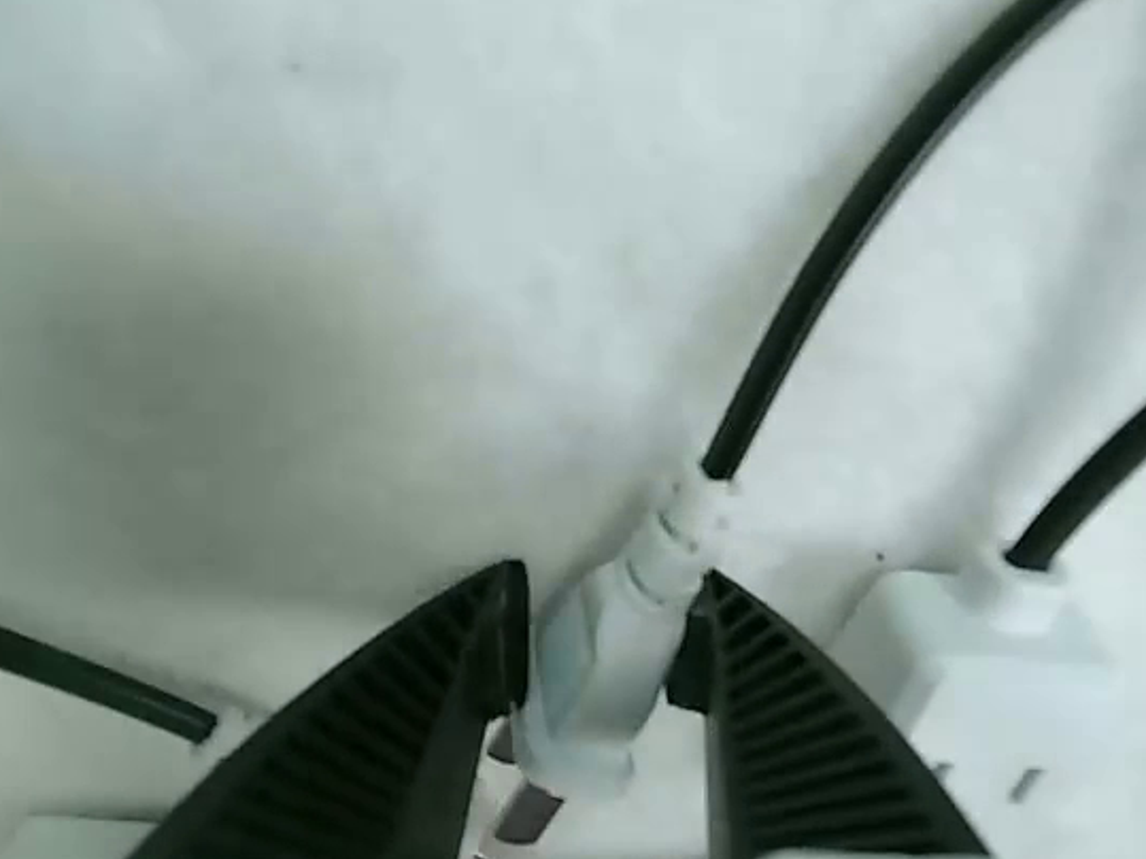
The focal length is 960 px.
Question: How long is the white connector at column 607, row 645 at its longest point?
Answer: About 4.1 centimetres.

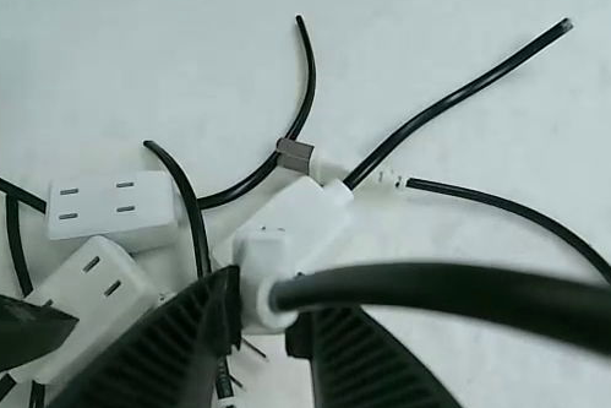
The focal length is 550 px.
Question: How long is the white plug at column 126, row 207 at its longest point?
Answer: About 5.0 centimetres.

